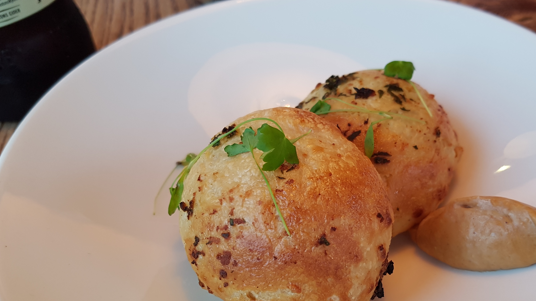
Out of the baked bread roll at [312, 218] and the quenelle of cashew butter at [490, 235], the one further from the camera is the quenelle of cashew butter.
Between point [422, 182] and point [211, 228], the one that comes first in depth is point [211, 228].
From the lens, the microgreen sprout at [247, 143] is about 22.2 cm away.
